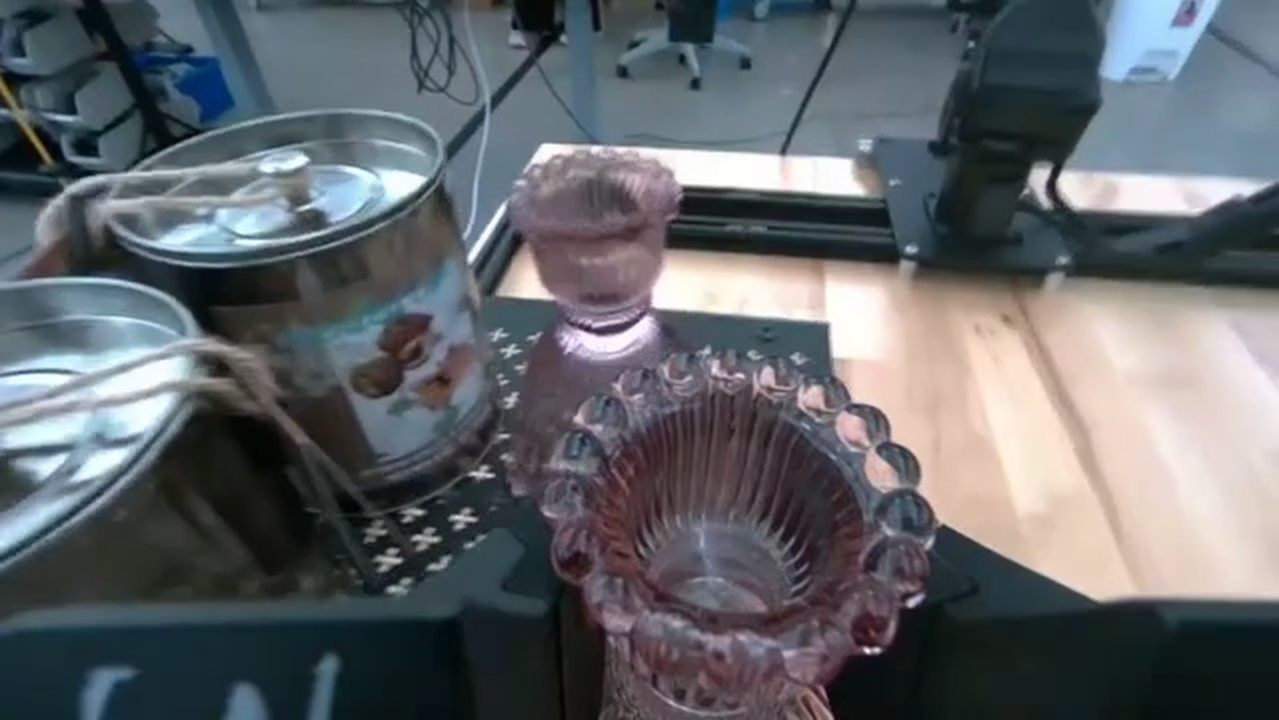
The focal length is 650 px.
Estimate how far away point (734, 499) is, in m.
0.08
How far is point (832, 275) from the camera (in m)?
0.50
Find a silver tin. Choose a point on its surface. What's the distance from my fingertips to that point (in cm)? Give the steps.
Where the fingertips would meet: pixel (704, 479), depth ≈ 11.0 cm
Silver tin: pixel (322, 277), depth ≈ 13.8 cm
Ahead = object depth - fingertip depth = 13.8 - 11.0 = 2.8 cm
Right of the fingertips ≈ -7.9 cm
Down from the fingertips ≈ -3.8 cm
Distance = √(ahead² + right² + down²) = √(2.8² + (-7.9)² + (-3.8)²) = 9.2 cm
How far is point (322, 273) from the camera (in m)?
0.14
